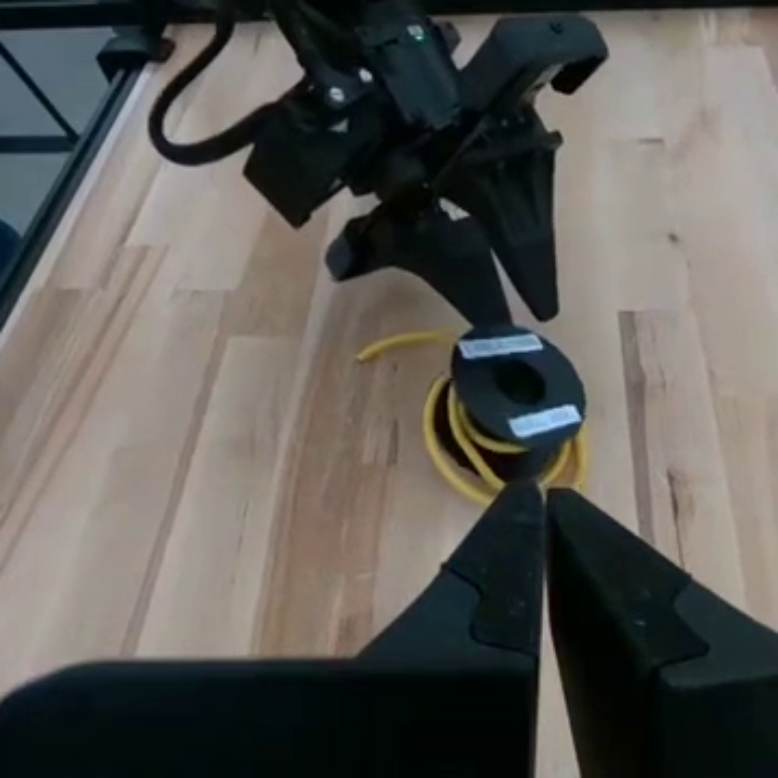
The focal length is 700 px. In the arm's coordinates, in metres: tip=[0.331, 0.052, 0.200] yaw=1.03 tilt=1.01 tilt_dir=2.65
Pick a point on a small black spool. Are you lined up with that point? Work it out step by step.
Small black spool: pixel (515, 381)
Where the gripper would land, going straight down: (545, 757)
Offset right in the image ≈ -0.006 m
Offset up in the image ≈ 0.150 m
Image right, in the arm's axes = (cos(yaw), sin(yaw)) = (cos(1.03), sin(1.03)) = (0.515, 0.857)
Image up, in the arm's axes = (-sin(yaw), cos(yaw)) = (-0.857, 0.515)
Move = offset right × image right + offset up × image up = -0.006 × (0.515, 0.857) + 0.150 × (-0.857, 0.515) = (-0.132, 0.072) m
New position = tip + move = (0.331, 0.052) + (-0.132, 0.072) = (0.199, 0.124) m
Length of the move = √((-0.132)² + 0.072²) = 0.150 m
Lined up (within 0.02 m)? 0.150 ≥ 0.02, so no
